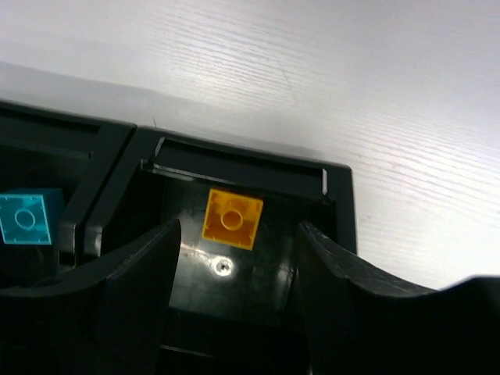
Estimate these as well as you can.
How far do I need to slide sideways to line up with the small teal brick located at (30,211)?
left 128mm
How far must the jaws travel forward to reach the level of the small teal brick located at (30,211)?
26mm
